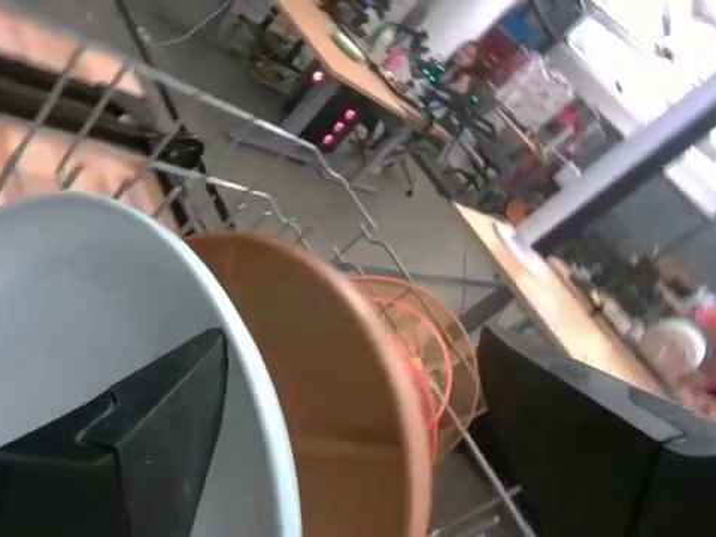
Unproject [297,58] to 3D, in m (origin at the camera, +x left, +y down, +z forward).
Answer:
(0.478, -1.645, 3.756)

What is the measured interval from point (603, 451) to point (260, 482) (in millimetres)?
67

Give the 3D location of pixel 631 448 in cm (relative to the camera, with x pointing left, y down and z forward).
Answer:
(-3.5, 2.3, 6.5)

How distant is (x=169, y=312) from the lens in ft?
0.414

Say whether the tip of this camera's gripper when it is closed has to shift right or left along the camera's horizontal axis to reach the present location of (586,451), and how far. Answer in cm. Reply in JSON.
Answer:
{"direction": "right", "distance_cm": 3.1}

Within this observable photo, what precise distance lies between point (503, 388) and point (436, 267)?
11.799ft

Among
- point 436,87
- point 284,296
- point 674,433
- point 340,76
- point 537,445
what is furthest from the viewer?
point 436,87

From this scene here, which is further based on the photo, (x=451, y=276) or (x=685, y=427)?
(x=451, y=276)

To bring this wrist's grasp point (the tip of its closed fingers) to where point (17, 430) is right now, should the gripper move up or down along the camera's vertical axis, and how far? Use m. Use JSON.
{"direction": "down", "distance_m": 0.035}

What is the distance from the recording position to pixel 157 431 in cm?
6.7

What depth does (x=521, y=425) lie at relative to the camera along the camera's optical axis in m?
0.091

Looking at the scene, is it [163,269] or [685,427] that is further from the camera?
[163,269]

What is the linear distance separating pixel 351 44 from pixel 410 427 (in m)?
3.131

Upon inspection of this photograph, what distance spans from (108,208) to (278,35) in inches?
166.65

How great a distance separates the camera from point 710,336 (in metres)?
2.306

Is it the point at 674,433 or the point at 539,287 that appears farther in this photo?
the point at 539,287

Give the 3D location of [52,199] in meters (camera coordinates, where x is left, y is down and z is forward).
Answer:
(0.089, -0.020, 0.135)

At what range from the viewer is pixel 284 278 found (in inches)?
7.25

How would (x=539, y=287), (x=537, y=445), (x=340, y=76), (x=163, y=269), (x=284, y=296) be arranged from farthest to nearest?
1. (x=340, y=76)
2. (x=539, y=287)
3. (x=284, y=296)
4. (x=163, y=269)
5. (x=537, y=445)

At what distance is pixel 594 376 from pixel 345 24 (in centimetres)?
368.7

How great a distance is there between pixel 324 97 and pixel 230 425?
2.929 meters

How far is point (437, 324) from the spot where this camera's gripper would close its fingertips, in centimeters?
25.6

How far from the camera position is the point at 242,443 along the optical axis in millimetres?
106

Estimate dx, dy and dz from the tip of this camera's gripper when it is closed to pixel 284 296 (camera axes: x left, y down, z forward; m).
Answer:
(0.031, -0.007, 0.074)

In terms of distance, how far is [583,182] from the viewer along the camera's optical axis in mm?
1793

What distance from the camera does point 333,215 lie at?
9.814 ft

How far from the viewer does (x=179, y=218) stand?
19.16 inches
